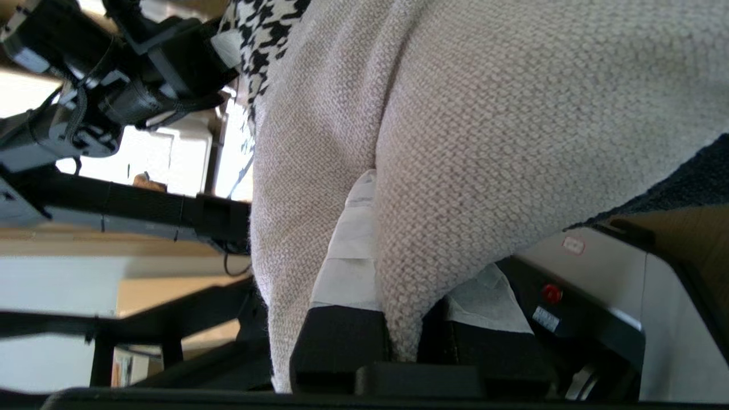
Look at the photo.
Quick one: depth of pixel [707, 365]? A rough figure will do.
402 mm.
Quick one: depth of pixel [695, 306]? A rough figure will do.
435 mm.
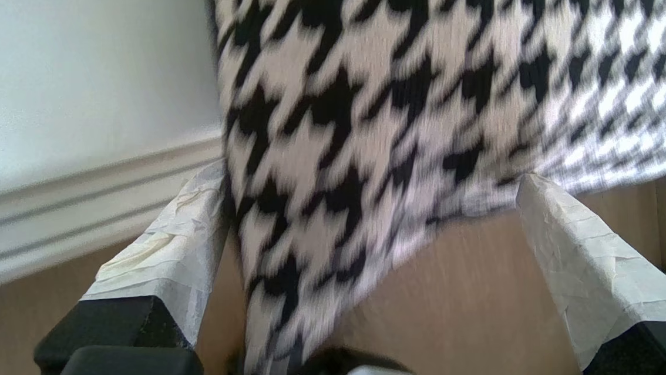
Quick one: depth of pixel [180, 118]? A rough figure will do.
583 mm.
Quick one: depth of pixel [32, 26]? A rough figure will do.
485 mm.
